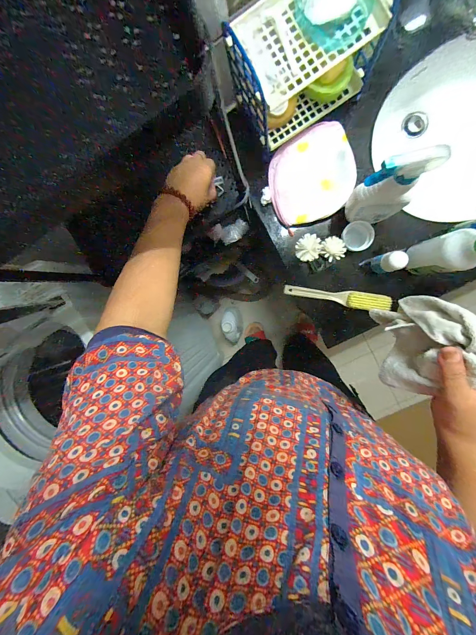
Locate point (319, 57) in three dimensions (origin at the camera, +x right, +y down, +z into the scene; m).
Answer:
(0.130, -0.415, 0.408)

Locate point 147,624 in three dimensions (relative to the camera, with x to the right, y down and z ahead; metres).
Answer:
(-0.048, 0.165, 0.137)

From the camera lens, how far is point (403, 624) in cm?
15.4

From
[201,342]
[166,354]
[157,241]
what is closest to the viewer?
[166,354]

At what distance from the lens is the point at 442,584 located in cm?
17.8

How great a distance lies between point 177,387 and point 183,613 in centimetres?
17.1

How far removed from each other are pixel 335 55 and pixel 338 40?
1.8 cm

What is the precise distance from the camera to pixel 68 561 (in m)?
0.146

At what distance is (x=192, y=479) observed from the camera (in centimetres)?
20.8

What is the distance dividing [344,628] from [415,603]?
57 mm

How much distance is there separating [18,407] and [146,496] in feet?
2.468

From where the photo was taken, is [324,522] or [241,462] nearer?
[324,522]

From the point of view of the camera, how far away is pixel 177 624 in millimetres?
140

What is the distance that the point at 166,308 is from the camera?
14.41 inches

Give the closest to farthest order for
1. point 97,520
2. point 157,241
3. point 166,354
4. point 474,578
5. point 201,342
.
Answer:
point 97,520
point 474,578
point 166,354
point 157,241
point 201,342

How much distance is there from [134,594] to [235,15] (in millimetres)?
666

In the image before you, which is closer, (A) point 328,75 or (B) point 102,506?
(B) point 102,506

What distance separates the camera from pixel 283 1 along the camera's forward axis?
39.5 cm

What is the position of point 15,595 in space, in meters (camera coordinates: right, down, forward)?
(-0.118, 0.147, 0.135)

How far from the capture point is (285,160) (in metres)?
0.547

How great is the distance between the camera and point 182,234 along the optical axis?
0.408 metres

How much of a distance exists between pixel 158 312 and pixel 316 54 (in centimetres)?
47.7

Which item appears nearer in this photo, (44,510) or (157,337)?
(44,510)
